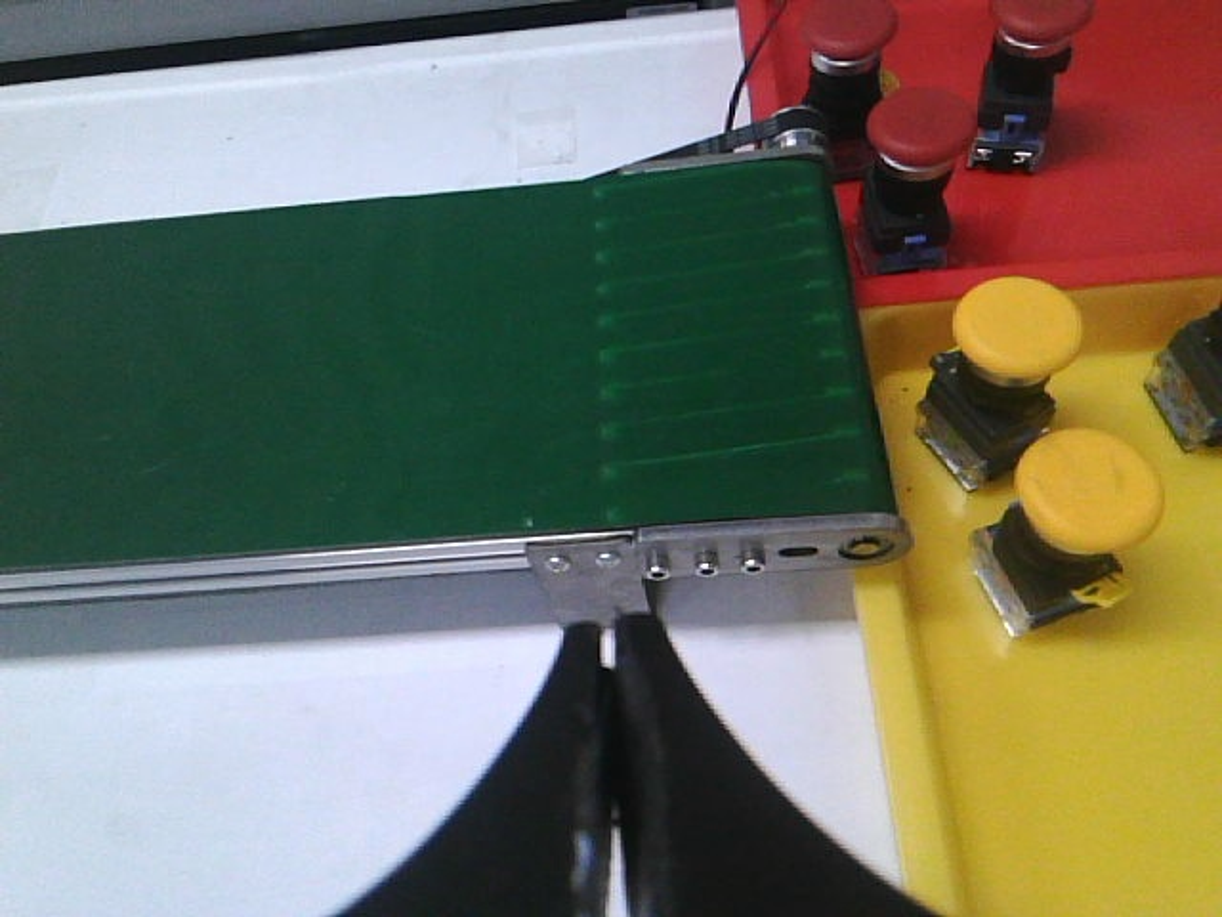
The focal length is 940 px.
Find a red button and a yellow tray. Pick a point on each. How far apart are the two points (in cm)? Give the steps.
Red button: pixel (842, 29), depth ~ 37.2 cm
Yellow tray: pixel (1054, 755), depth ~ 30.0 cm
Offset across the image ~ 26.5 cm
Depth offset = 37.2 - 30.0 = 7.2 cm
Straight-line distance = sqrt(offset across the image**2 + depth offset**2) = sqrt(26.5**2 + 7.2**2) = 27.5 cm
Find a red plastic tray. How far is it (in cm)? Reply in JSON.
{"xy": [1121, 205], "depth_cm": 40.7}
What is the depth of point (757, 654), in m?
0.330
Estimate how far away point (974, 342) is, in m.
0.292
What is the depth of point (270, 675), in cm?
34.8
